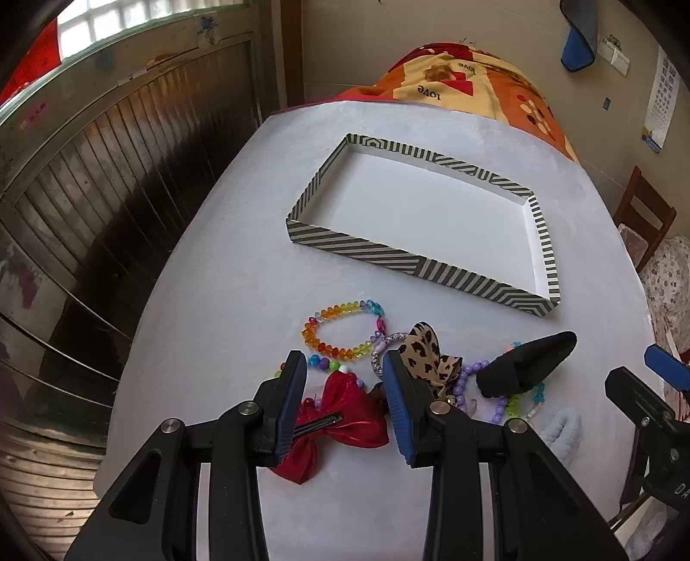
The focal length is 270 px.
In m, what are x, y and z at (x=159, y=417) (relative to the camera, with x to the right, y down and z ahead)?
(-0.182, 0.125, 0.190)

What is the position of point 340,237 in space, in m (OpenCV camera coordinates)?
(-0.005, -0.053, 0.268)

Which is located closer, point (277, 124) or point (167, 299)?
point (167, 299)

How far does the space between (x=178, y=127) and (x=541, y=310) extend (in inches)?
24.19

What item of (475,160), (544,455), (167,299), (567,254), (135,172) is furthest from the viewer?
(475,160)

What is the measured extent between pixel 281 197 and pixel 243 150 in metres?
0.166

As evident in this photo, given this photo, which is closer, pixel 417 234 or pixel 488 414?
pixel 488 414

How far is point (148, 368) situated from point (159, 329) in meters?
0.045

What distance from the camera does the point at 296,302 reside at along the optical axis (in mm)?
262

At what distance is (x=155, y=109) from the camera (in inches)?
10.30

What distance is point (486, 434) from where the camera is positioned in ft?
0.215

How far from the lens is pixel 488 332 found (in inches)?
9.94

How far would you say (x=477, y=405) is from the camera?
213 millimetres

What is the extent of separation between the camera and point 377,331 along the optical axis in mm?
241

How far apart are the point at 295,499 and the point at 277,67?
90.1cm

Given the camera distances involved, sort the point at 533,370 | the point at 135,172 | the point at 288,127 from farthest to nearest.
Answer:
the point at 288,127 → the point at 135,172 → the point at 533,370

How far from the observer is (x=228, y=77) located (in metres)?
0.395

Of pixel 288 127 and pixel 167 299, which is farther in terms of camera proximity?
pixel 288 127

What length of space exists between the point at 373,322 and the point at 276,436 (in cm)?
19.2

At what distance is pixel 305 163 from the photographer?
1.262 feet

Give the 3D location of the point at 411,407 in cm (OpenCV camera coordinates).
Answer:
(2.2, 3.8, 7.9)

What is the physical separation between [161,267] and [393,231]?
39.8 cm

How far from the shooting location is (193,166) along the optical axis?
0.412 meters
